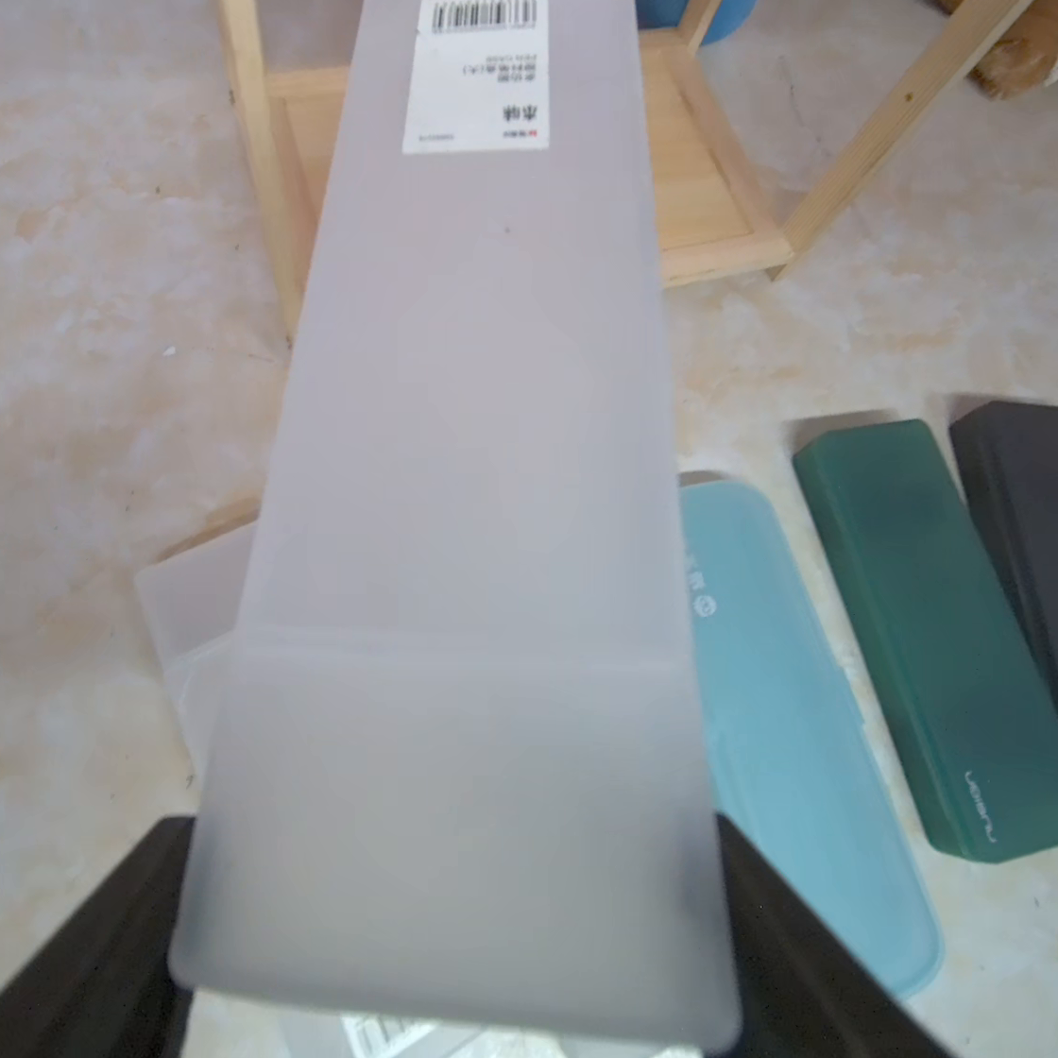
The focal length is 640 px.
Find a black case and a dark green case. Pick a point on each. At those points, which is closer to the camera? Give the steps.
Black case: at (1048, 513), depth ~ 33.9 cm
Dark green case: at (998, 785), depth ~ 28.6 cm
Compare the depths: 28.6 < 33.9
Answer: dark green case
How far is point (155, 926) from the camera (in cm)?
7.9
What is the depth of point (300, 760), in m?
0.09
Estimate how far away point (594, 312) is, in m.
0.12
